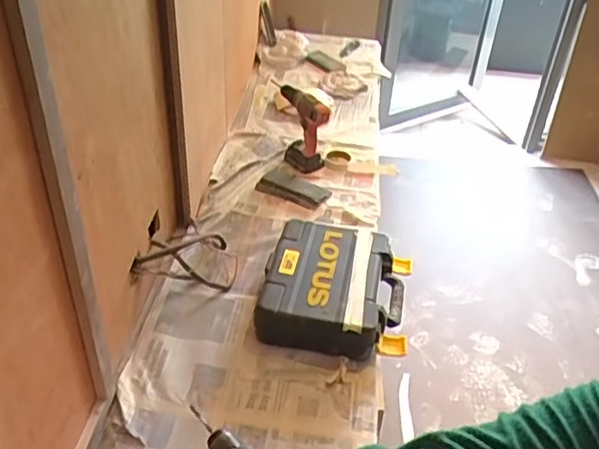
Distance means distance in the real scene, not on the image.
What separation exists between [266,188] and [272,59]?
79.4 centimetres

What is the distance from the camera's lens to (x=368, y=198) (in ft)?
5.54

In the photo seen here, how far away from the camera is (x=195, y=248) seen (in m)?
1.43

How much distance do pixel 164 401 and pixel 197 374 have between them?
3.25 inches

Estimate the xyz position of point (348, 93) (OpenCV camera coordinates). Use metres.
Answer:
(0.166, -0.444, 2.121)

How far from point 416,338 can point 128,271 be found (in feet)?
4.27

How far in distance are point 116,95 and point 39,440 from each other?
1.834 feet

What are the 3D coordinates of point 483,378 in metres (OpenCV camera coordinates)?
(0.636, 0.531, 2.153)

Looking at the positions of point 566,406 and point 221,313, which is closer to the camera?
point 566,406

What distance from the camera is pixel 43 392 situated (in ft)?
2.95

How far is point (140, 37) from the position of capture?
1.14 m

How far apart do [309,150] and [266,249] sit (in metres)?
0.40

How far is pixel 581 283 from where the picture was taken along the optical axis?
243.3 centimetres

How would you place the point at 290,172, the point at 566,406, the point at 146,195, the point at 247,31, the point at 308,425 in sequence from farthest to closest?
the point at 247,31 → the point at 290,172 → the point at 146,195 → the point at 308,425 → the point at 566,406

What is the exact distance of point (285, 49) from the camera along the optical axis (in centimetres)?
234.3

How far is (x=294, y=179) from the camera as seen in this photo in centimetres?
173.4

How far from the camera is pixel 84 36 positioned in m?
0.90

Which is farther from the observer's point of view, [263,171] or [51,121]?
[263,171]

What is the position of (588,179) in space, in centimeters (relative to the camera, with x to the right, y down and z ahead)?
(125.2, -19.5, 270.5)

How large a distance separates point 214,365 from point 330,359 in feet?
0.76

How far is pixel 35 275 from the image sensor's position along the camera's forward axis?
33.38 inches

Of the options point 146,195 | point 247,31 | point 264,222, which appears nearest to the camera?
point 146,195

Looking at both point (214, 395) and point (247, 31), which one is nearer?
point (214, 395)
